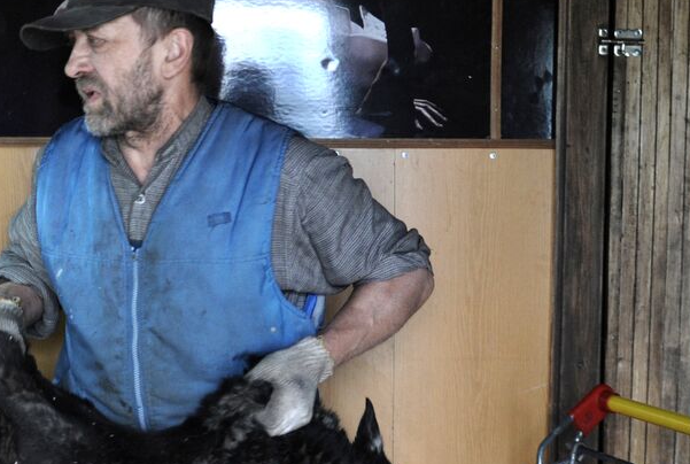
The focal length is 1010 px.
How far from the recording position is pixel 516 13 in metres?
2.57

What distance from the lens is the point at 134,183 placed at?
2.27m

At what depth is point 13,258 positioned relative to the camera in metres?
2.29

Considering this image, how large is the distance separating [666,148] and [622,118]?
137mm

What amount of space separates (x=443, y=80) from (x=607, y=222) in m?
0.55

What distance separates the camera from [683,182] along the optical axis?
8.73 feet

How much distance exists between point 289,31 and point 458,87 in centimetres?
44

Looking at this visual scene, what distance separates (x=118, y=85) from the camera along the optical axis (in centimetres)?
224

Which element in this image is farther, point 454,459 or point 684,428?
point 454,459

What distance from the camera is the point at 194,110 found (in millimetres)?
2315

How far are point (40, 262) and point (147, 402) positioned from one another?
0.41 meters

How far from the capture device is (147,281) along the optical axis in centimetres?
222

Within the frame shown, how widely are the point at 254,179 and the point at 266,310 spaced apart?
0.96 feet

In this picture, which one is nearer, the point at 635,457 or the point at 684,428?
the point at 684,428

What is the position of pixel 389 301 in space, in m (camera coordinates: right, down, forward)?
(0.10, 0.16, 2.30)

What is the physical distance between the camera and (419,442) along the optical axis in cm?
258

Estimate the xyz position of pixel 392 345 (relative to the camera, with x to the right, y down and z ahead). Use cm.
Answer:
(11, 28, 255)

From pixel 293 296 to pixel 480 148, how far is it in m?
0.63

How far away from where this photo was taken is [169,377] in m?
2.25

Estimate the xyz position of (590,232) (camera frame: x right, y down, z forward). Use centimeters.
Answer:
(60, 0, 260)

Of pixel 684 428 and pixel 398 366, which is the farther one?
pixel 398 366
